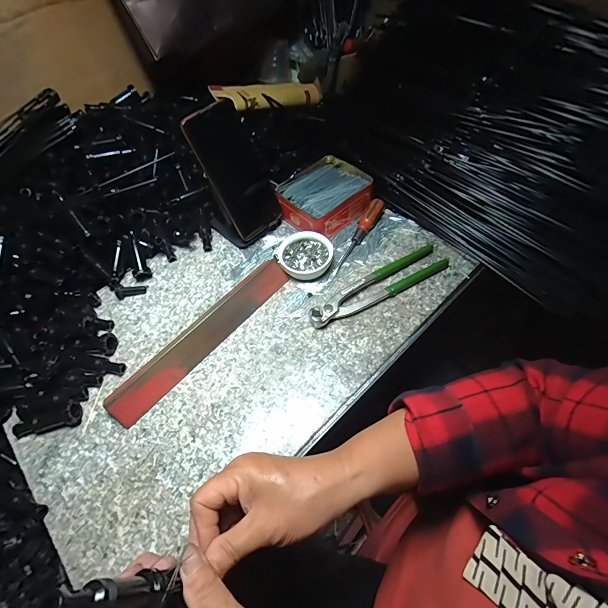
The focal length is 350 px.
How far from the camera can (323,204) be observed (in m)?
0.510

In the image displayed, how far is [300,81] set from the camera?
0.718m

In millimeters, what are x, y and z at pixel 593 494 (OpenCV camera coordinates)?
(174, 115, 211)

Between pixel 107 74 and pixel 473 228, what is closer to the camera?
pixel 473 228

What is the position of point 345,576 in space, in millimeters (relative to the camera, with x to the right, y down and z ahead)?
(52, 339, 437)

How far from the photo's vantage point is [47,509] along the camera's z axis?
1.115ft

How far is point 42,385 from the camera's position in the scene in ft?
1.337

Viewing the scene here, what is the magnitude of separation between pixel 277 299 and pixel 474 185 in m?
0.319

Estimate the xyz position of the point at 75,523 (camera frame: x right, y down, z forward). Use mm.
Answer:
(-217, 209, 333)

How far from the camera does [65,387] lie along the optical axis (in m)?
0.398

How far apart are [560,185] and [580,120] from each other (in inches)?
3.36

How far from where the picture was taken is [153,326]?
45.6 cm

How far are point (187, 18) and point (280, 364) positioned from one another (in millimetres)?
512

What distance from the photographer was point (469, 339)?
2.520ft

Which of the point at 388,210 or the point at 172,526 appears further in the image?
the point at 388,210

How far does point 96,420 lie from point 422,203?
50.6 centimetres

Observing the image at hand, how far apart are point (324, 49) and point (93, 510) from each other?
801 millimetres

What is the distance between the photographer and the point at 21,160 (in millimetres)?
481

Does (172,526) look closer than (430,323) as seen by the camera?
Yes

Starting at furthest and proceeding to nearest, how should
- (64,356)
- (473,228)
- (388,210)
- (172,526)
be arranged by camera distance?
(388,210) → (473,228) → (64,356) → (172,526)

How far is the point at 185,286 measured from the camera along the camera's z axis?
490 millimetres

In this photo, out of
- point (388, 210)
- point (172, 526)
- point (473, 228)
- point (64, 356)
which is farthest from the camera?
point (388, 210)

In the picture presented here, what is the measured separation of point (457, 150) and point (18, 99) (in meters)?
0.647
